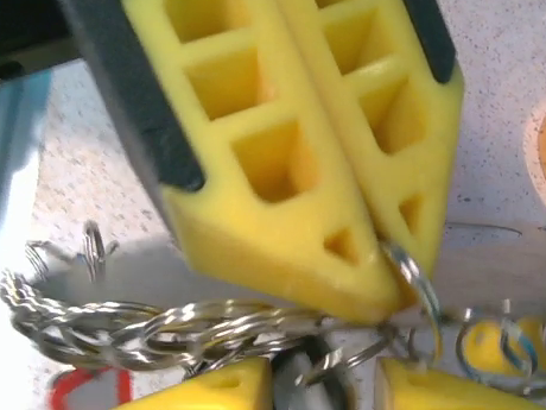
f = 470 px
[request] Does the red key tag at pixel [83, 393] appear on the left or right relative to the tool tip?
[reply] left
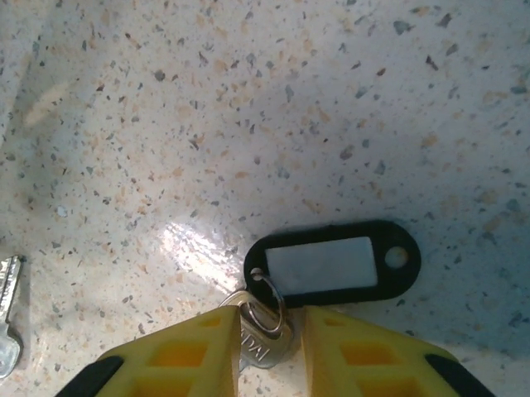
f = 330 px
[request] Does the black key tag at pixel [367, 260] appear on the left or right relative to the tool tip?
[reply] right
